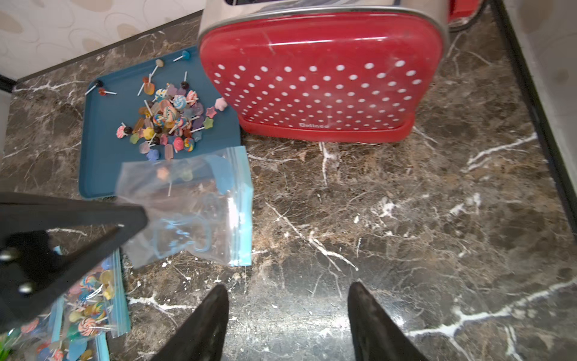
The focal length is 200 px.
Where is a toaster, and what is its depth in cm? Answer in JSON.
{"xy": [321, 70], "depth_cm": 18.6}
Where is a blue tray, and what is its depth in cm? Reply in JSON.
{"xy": [105, 151], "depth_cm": 44.1}
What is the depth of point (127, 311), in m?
0.373
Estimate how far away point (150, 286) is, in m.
0.371
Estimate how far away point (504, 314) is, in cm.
25.7
